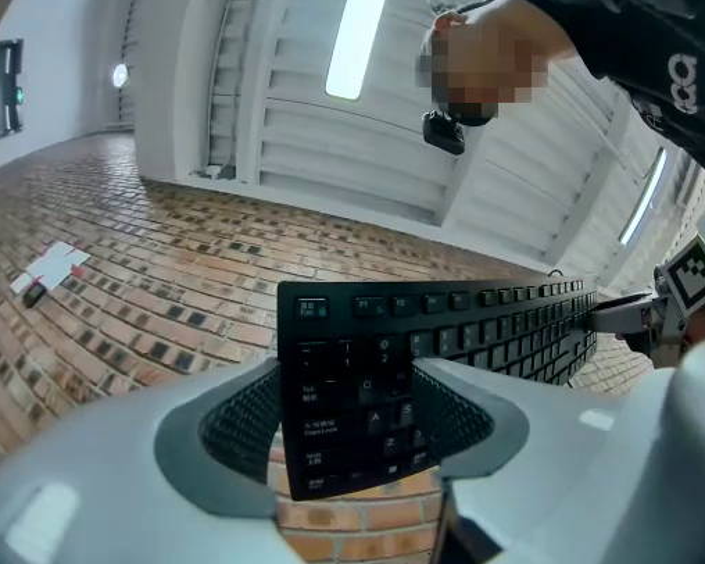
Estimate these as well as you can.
Which is nearer in depth, the point at x=193, y=352 or the keyboard @ x=367, y=381?
A. the point at x=193, y=352 B. the keyboard @ x=367, y=381

B.

Depth to the point at x=476, y=175, please.
A. 200 centimetres B. 127 centimetres

B.

the camera and the point at x=317, y=159 more than 270 centimetres apart?
A. Yes B. No

B.

the point at x=221, y=129 or the point at x=354, y=409 nearer to camera
A. the point at x=354, y=409 B. the point at x=221, y=129

A.

What depth does the camera see the point at x=544, y=267 at?
A. 242 centimetres B. 366 centimetres C. 159 centimetres D. 105 centimetres

C.

Let me know the depth of the point at x=508, y=172.
A. 227 centimetres B. 84 centimetres C. 138 centimetres

C.

